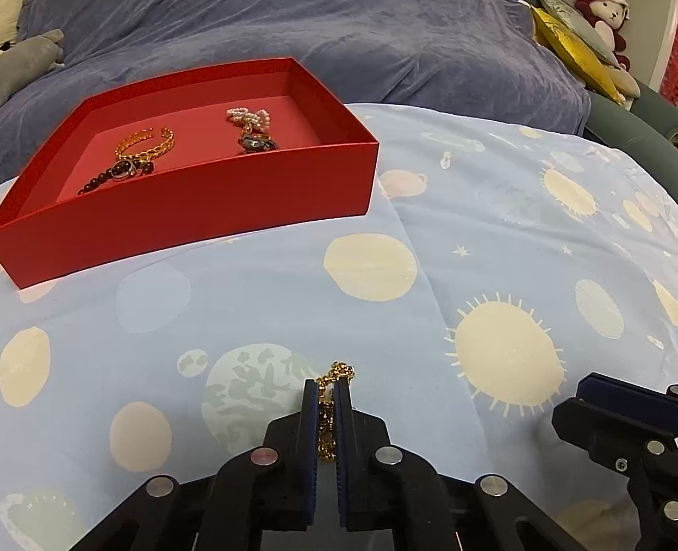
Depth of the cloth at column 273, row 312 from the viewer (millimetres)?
153 millimetres
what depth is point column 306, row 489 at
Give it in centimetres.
6.1 centimetres
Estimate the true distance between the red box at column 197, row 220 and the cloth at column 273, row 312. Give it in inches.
2.7 inches
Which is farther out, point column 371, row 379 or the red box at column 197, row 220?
the red box at column 197, row 220
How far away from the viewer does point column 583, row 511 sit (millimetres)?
92 millimetres
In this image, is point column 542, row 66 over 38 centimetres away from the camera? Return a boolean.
true
